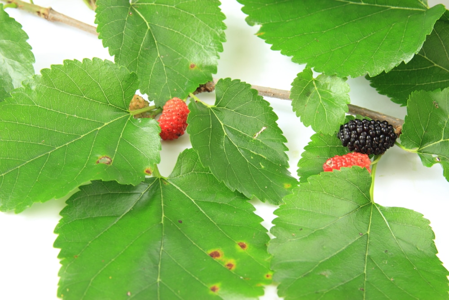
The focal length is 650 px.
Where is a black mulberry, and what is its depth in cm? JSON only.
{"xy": [367, 136], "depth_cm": 24.0}
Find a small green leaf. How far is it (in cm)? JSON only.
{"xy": [242, 142], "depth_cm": 24.1}
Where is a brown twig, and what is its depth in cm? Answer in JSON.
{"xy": [350, 107], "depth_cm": 26.4}
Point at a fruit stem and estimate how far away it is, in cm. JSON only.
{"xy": [373, 176], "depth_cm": 24.1}
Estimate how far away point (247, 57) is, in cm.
29.6
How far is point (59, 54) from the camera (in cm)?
29.2
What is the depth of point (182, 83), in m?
0.26
